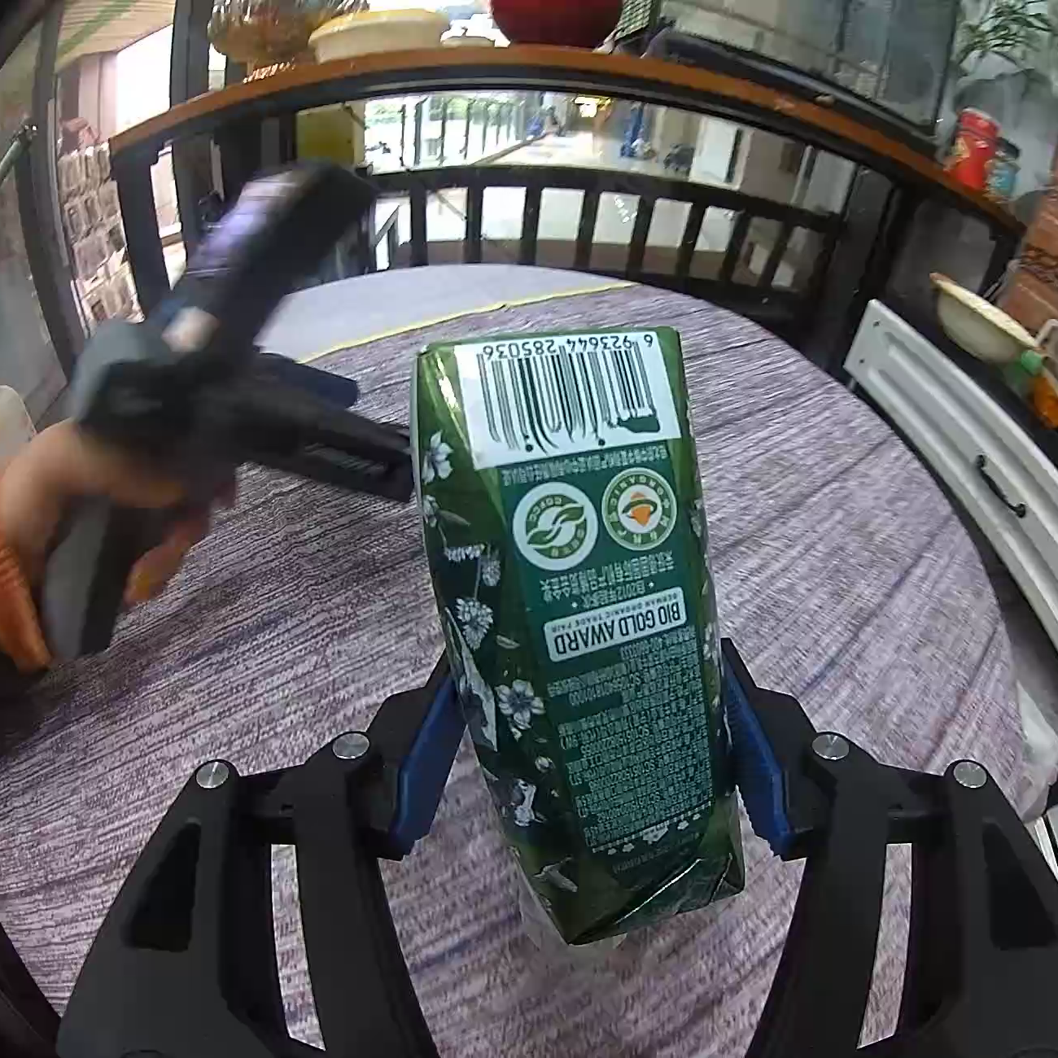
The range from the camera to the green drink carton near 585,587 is 8.5 centimeters.
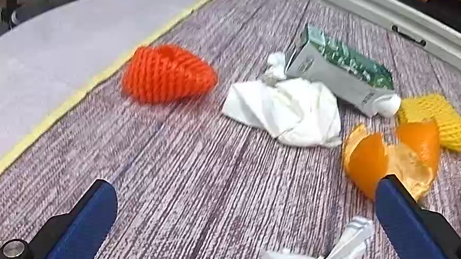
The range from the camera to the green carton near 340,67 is 31.0 centimeters.
